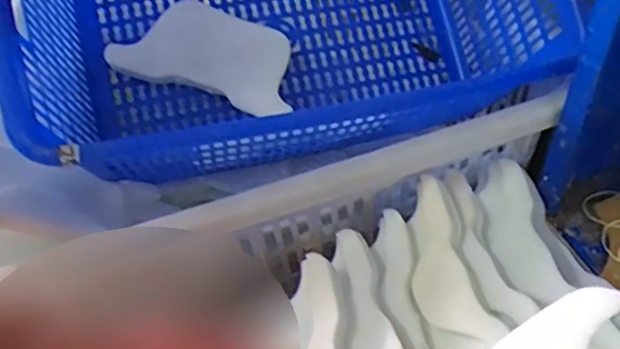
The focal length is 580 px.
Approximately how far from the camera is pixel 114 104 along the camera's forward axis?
0.764 m

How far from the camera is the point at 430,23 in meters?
0.839

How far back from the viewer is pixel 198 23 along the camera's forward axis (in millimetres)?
785

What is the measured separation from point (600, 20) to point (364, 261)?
0.969ft

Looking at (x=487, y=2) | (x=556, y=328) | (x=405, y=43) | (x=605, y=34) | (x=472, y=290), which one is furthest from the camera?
(x=405, y=43)

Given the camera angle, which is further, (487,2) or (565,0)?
(487,2)

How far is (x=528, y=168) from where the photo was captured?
0.701 m

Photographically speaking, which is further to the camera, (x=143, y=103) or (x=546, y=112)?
(x=143, y=103)

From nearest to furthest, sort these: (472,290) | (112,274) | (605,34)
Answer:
(605,34) < (472,290) < (112,274)

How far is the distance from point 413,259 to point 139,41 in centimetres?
46.4

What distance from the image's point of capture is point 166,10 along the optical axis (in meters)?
0.797

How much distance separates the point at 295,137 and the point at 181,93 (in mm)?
227

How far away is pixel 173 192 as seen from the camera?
2.398ft

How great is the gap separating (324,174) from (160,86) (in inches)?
12.53

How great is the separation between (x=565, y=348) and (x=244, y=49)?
59.0 cm

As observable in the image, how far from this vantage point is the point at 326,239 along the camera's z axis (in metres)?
0.651

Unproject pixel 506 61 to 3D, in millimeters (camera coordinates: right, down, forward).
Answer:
(245, -141, 716)

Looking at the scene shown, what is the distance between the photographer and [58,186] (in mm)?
597

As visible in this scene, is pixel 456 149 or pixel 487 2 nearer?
pixel 456 149

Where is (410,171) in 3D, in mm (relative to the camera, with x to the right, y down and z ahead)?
(100, -3, 573)

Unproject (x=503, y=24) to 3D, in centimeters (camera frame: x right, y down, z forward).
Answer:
(24.2, -18.7, 71.9)

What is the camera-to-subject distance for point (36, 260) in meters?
0.559

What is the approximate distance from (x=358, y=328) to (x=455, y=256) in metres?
0.115
